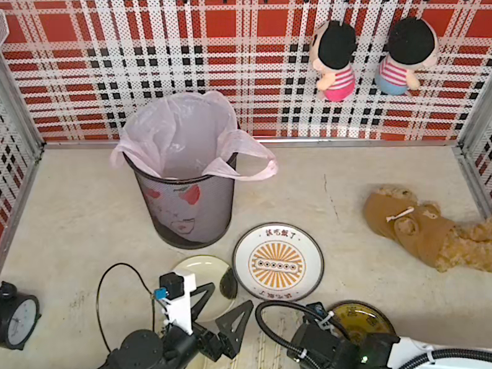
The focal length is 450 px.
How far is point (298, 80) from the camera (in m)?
1.152
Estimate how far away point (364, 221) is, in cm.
107.4
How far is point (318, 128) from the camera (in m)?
1.285
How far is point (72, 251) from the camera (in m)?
1.037
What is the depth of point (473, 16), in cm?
99.8
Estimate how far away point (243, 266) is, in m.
0.990
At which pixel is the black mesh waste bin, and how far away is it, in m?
(189, 211), 0.906 m
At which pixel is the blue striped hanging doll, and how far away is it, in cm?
(412, 43), 93.4 cm
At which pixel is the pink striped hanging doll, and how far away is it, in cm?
(332, 54), 97.1 cm
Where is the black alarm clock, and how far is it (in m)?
(10, 319), 0.827 m
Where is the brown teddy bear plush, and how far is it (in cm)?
(485, 244), 90.2 cm
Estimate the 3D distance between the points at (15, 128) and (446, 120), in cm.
114.5
